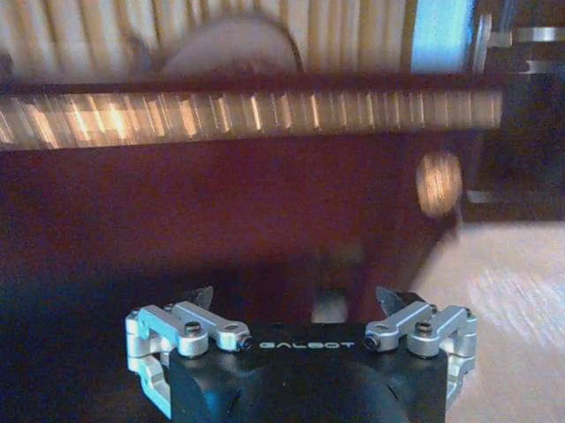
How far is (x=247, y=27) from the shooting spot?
140.4 centimetres

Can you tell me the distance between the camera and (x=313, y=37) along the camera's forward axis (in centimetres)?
198.0

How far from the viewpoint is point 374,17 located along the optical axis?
1.99 metres

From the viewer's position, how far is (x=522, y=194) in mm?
1705

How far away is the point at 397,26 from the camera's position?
203.8cm

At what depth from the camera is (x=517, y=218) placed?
174.0 centimetres

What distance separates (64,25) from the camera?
167.6 centimetres

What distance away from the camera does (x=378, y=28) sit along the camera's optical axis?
202.4 centimetres

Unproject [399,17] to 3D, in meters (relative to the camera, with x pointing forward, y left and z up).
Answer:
(2.014, -0.709, 1.163)

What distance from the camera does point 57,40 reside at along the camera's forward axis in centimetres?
168.7
